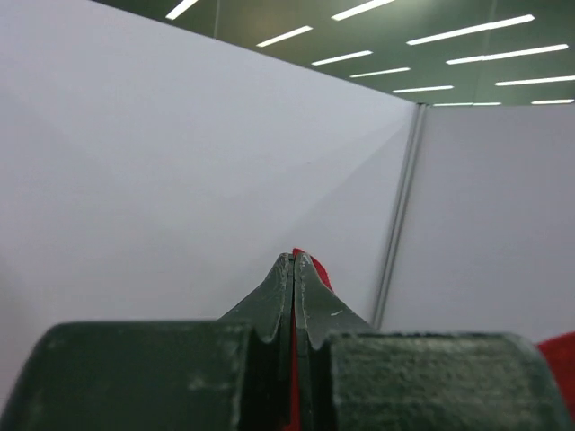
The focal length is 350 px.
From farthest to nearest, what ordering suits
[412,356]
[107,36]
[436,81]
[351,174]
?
1. [436,81]
2. [351,174]
3. [107,36]
4. [412,356]

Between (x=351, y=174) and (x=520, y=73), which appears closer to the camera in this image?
(x=351, y=174)

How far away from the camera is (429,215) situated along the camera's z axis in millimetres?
1085

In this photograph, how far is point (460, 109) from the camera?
1.02m

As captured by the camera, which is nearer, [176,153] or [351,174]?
[176,153]

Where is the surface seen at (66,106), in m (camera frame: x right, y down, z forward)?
(-0.405, -0.197, 0.624)

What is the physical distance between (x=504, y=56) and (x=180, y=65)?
2634mm

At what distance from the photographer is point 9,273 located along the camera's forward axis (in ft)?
2.10

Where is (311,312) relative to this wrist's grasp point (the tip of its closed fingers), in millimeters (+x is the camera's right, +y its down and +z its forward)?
(4, 4, -65)

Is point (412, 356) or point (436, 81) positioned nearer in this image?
point (412, 356)

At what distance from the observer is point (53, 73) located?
60.2cm

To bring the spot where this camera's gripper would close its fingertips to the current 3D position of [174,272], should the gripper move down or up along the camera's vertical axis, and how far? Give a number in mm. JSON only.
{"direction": "down", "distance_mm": 112}

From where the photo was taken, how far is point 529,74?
2532 mm

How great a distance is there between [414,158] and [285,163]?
0.48 meters

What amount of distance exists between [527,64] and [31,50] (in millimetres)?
2941

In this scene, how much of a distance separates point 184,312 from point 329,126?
0.61 metres

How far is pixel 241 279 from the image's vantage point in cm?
92.0

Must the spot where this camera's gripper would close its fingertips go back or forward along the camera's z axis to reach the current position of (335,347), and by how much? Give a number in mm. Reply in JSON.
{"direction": "back", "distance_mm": 114}

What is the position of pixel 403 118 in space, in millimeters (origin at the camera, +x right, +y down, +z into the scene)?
(350, -304, 1095)

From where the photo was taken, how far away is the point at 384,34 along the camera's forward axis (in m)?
2.68

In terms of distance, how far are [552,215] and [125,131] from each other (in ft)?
3.19

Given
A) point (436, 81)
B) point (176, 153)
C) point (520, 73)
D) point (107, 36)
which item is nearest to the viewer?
point (107, 36)

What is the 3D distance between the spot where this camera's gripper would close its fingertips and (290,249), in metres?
0.84

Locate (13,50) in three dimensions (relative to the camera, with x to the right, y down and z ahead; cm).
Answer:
(-45.5, -27.0, 56.8)

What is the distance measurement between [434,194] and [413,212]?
3.57 inches

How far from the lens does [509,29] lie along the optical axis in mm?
2291

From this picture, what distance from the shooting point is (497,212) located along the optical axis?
0.93 m
